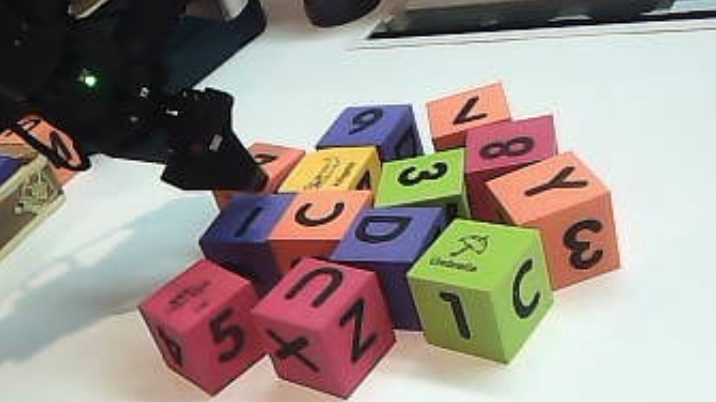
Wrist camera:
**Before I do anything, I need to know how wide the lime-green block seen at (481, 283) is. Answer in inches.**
3.1 in

